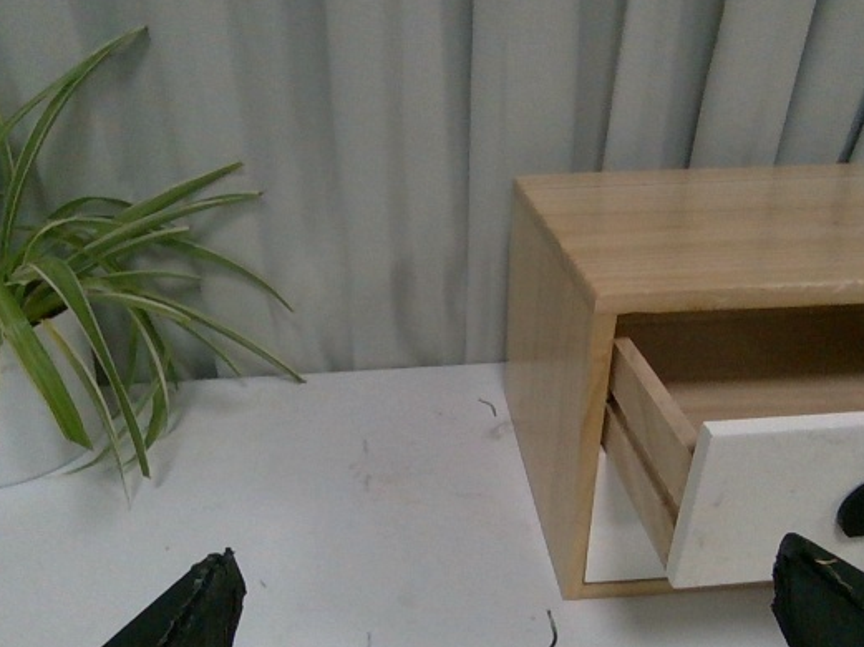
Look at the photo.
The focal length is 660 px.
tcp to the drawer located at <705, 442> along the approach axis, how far 12.1 cm.
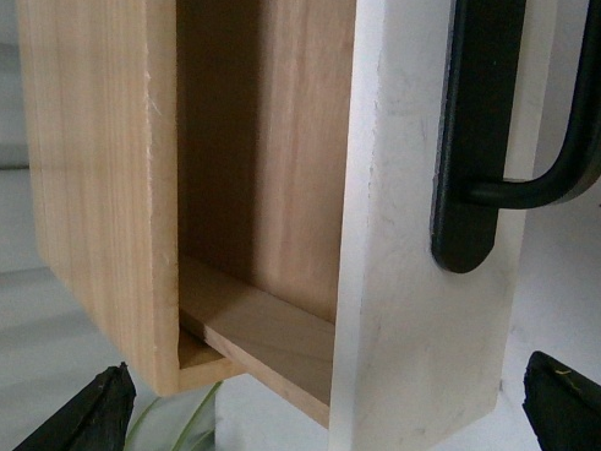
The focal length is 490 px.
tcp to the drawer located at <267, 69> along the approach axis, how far 19.4 cm.
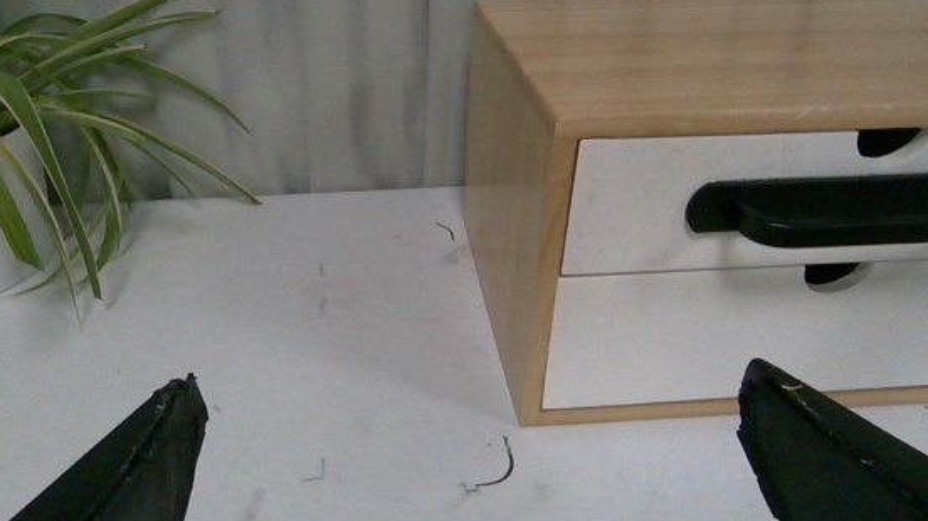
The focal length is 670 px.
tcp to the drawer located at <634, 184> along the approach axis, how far 21.9 cm.
